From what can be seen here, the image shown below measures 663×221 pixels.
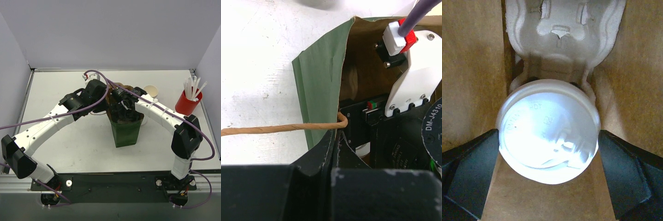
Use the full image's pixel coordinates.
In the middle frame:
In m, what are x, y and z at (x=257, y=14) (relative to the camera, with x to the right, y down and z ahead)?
(-0.129, -0.168, 0.323)

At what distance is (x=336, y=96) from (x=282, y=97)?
0.231m

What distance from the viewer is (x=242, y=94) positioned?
330 mm

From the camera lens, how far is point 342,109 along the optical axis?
0.168m

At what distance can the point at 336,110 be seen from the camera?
0.150m

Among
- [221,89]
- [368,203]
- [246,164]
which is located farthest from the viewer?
[246,164]

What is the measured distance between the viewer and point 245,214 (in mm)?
29

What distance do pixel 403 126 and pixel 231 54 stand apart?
0.990 ft

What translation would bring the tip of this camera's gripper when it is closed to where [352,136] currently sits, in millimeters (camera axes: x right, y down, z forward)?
(17, 8, 34)

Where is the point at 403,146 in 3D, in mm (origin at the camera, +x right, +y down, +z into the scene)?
(64, 32, 156)

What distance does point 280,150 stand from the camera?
0.367 metres

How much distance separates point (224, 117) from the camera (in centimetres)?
32.4

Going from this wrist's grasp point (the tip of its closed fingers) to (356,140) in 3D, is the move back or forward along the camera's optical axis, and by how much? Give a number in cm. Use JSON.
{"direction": "forward", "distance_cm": 3.8}

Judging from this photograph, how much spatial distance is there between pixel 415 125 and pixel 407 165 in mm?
39

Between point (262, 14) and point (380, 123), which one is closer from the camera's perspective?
point (380, 123)

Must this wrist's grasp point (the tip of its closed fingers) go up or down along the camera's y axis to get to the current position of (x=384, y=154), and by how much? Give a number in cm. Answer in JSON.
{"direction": "down", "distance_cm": 2.6}

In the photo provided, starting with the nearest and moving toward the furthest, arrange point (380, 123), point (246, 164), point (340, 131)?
point (340, 131)
point (380, 123)
point (246, 164)

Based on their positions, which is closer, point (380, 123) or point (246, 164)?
point (380, 123)

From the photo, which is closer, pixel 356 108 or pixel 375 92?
pixel 356 108

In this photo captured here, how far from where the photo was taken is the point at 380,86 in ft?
0.981

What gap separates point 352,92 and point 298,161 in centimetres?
28.9

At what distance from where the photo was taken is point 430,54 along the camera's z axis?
0.140 m

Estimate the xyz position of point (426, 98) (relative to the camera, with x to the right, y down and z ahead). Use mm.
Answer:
(93, -12, 170)

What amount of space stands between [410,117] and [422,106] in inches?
0.63

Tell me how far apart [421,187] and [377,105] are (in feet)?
0.470

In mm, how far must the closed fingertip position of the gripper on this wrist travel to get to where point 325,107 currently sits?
38

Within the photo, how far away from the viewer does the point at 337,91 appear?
0.145 m
